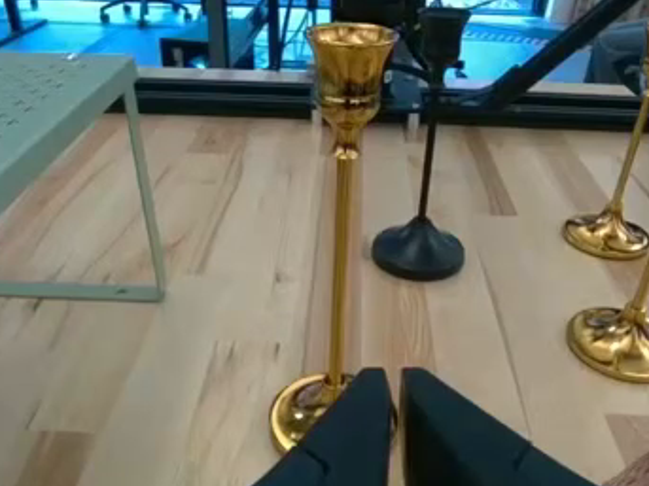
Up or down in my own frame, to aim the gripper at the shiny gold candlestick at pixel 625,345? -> down
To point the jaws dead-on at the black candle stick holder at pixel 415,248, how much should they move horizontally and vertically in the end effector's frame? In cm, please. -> right: 4.3 cm; down: 6.7 cm
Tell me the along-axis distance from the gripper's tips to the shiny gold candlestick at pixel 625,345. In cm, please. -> around 24.2 cm
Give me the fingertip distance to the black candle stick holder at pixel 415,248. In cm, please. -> around 34.8 cm
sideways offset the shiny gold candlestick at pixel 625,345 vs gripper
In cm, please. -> right: 16.2 cm
